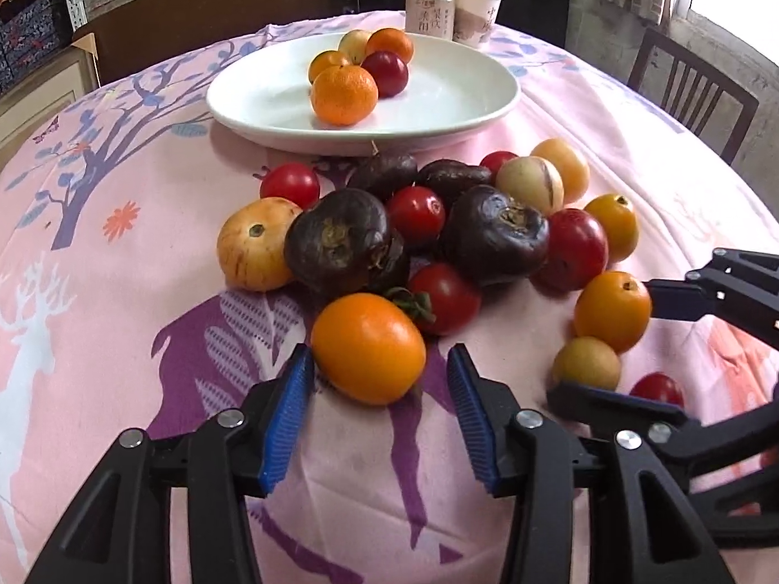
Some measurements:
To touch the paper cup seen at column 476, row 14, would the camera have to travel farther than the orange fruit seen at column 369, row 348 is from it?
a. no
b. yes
b

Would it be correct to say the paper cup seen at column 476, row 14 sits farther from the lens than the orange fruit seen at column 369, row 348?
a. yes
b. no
a

